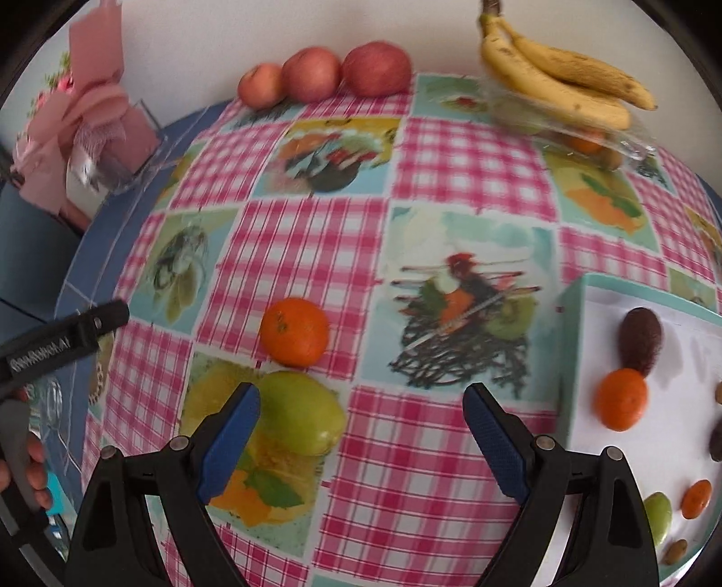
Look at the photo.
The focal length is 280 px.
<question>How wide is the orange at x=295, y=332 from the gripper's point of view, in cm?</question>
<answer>I'd estimate 3.8 cm.</answer>
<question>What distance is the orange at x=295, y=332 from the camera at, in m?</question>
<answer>Somewhere near 0.137 m.</answer>
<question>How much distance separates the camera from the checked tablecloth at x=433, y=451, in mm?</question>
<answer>Roughly 131 mm from the viewpoint.</answer>
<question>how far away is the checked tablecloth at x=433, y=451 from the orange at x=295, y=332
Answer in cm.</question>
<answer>Roughly 9.7 cm in a straight line.</answer>
